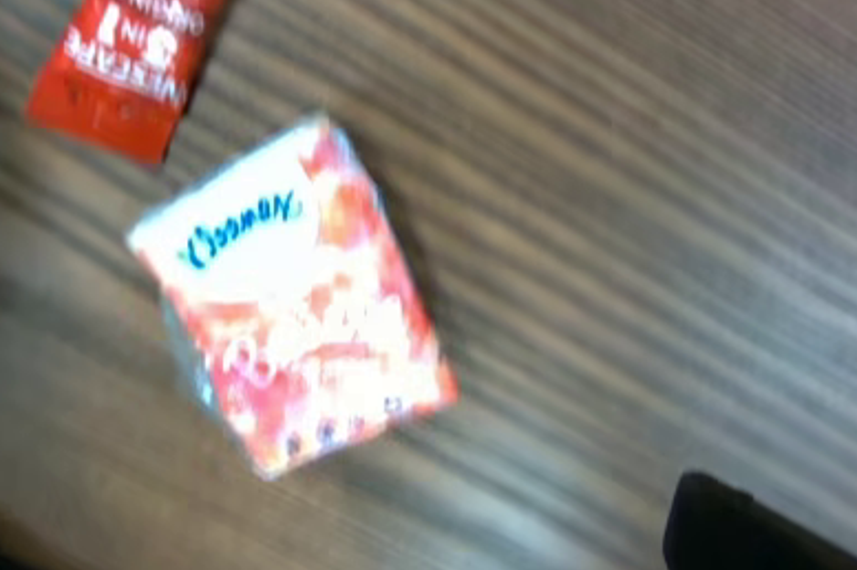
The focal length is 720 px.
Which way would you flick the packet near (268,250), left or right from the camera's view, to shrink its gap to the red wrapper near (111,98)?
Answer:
Left.
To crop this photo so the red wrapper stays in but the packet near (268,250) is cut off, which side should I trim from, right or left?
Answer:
Right.
